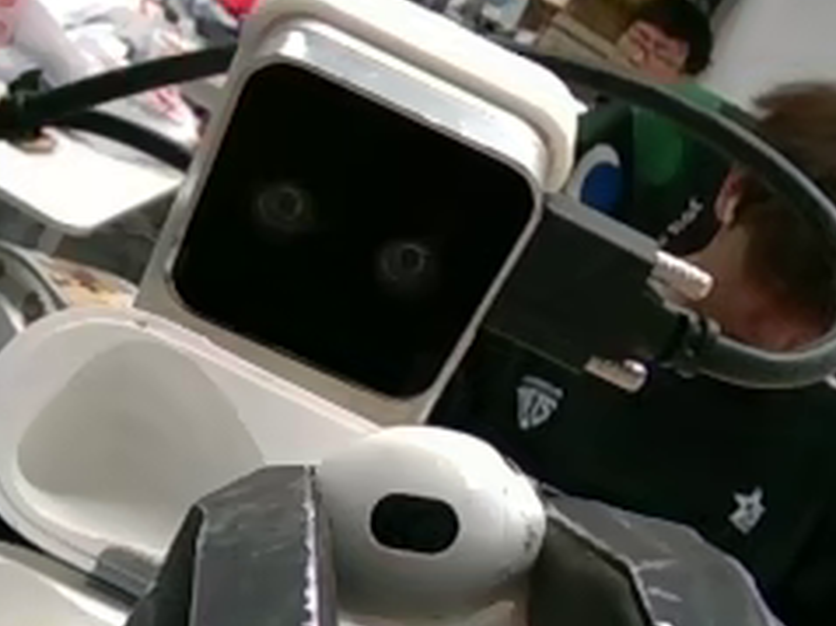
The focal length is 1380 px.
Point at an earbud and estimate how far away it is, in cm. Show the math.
Pixel: (438, 526)
Edge pixels: (417, 427), (453, 620)
Size in the image = √((453 − 417)² + (620 − 427)²) = 196 px
Real size ≈ 1.4 cm
Depth = focal length × real size ÷ size in the image = 1380 × 1.4 ÷ 196 = 9.9 cm
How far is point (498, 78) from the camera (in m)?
0.168
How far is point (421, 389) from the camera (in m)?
0.182
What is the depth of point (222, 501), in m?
0.091
